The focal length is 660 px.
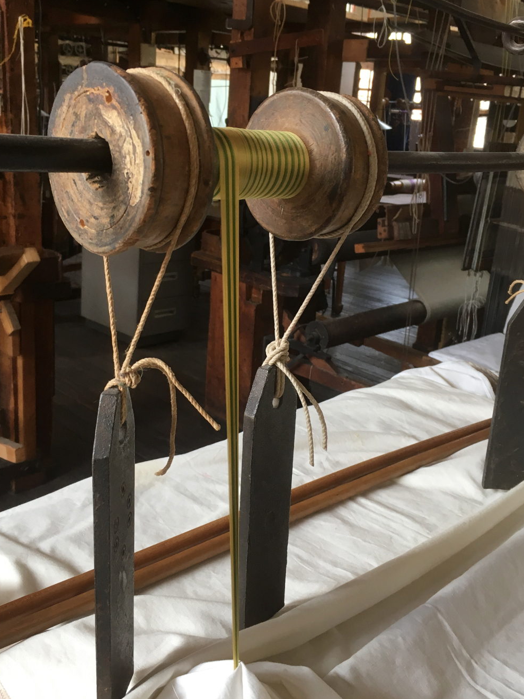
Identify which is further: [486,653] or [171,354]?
[171,354]

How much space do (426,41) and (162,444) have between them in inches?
91.8

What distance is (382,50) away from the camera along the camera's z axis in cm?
335

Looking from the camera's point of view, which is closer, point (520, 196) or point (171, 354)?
point (520, 196)

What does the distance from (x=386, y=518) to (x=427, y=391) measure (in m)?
0.58

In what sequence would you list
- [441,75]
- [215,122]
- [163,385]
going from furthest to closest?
[215,122] > [163,385] > [441,75]

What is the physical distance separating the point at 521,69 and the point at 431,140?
59 cm

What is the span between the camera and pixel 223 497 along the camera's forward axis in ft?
3.79

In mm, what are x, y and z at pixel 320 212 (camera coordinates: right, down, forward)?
(60, -142, 682)

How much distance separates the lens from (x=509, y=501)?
1.12m

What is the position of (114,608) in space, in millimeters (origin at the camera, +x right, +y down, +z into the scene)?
(-145, 253, 657)

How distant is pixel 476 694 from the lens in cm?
80

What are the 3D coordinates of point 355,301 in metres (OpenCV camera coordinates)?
(0.76, -0.39, 5.41)

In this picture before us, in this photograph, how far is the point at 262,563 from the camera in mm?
809

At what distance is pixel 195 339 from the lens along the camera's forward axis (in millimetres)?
4538

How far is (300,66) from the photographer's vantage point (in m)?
5.55

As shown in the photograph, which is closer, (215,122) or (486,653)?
(486,653)

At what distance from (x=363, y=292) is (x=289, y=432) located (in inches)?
197

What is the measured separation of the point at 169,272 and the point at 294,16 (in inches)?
67.8

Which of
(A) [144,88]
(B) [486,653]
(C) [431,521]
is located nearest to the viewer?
(A) [144,88]

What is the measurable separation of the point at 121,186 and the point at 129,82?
8cm

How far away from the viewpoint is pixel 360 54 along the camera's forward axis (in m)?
3.71

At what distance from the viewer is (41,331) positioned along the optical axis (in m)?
2.66
